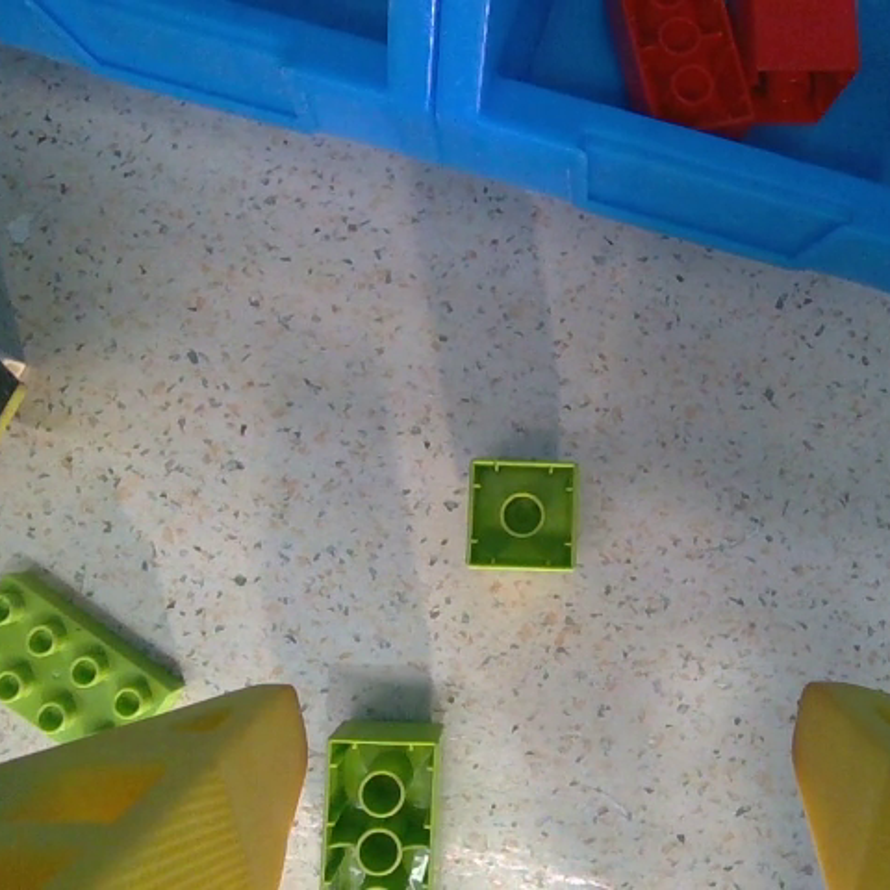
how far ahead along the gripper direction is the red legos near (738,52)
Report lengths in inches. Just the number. 7.3
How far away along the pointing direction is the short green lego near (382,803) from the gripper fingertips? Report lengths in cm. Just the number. 7.2
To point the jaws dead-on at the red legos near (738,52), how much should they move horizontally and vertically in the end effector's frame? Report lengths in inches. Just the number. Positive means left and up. -2.3, +3.3
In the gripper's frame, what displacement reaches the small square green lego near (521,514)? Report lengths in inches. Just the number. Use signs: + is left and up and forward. +0.3, -1.6, +4.6
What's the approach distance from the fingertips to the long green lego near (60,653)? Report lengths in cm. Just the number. 9.9
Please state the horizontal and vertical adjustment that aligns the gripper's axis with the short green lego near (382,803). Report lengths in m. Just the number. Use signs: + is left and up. +0.046, -0.109
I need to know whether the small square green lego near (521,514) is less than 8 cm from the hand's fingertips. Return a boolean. False
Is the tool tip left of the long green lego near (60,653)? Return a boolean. False
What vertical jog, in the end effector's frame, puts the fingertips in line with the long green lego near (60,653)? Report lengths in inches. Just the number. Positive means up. -3.1
